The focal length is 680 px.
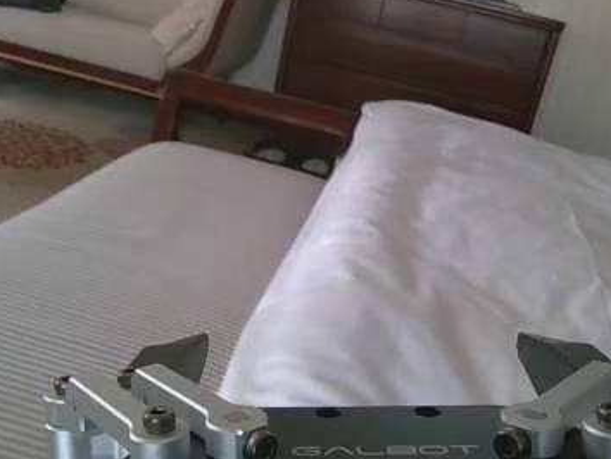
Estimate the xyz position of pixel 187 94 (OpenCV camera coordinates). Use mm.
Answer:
(-274, -317, 1580)

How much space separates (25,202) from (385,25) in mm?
1632

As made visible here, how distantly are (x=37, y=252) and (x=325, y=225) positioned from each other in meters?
0.394

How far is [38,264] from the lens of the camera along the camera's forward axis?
908mm

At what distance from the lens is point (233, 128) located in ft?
10.884

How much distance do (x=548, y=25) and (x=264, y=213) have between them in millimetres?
2025

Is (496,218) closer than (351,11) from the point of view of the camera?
Yes

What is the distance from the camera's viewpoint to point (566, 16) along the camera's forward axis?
3145 millimetres

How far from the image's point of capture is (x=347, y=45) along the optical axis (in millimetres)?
2926

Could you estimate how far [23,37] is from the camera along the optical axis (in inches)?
113.89

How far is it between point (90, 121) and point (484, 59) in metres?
1.730

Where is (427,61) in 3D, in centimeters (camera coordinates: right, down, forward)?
(52.6, -72.8, 288.6)

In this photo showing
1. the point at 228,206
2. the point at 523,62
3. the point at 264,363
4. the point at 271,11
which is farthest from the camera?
the point at 271,11

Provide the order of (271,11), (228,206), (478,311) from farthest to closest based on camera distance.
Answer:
1. (271,11)
2. (228,206)
3. (478,311)

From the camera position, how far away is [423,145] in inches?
48.39

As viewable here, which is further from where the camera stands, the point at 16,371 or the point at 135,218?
the point at 135,218

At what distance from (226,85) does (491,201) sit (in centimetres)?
81.6

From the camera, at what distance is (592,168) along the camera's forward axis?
1.344 metres

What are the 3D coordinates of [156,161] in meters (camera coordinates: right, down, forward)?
(-0.304, -0.141, 1.397)

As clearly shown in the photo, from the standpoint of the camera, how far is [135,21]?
3.369 metres

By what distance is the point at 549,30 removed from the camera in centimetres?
275.4

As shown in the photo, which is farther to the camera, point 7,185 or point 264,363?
point 7,185

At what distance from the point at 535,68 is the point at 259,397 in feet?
8.681
